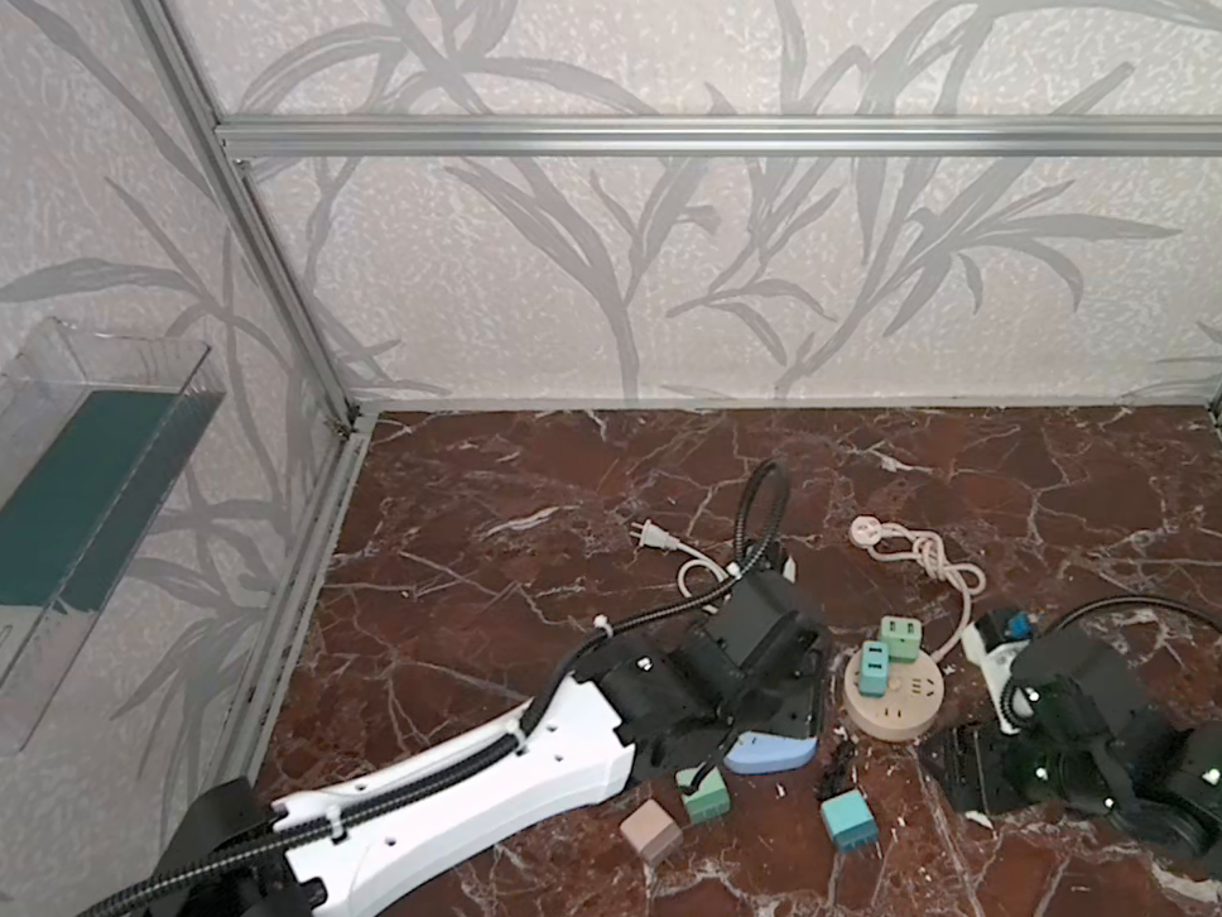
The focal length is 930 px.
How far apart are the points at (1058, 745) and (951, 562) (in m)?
0.459
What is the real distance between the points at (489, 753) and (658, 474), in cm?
70.0
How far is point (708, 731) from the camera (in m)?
0.564
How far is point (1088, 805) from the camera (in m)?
0.624
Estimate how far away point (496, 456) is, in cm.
119.7
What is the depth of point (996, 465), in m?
1.186
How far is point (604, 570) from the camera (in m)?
1.080
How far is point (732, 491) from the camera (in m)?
1.157
